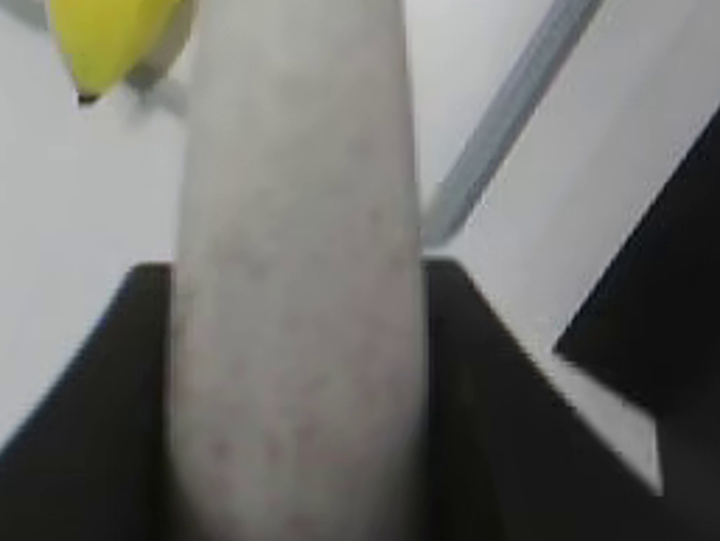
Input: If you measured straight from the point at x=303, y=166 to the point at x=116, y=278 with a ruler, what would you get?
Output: The segment joining the point at x=303, y=166 and the point at x=116, y=278 has a length of 28.6 centimetres.
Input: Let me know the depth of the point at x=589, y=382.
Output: The point at x=589, y=382 appears at a camera distance of 35.8 centimetres.
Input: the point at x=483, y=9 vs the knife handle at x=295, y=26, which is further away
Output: Between the knife handle at x=295, y=26 and the point at x=483, y=9, the one that lies farther from the camera is the point at x=483, y=9.
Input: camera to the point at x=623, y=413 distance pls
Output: Measured from the camera, the point at x=623, y=413 is 35.9 centimetres away.
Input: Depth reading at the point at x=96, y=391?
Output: The distance from the camera to the point at x=96, y=391 comes out to 9.5 centimetres.
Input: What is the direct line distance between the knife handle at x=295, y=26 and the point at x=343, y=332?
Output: The direct distance between the knife handle at x=295, y=26 and the point at x=343, y=332 works out to 2.4 centimetres.
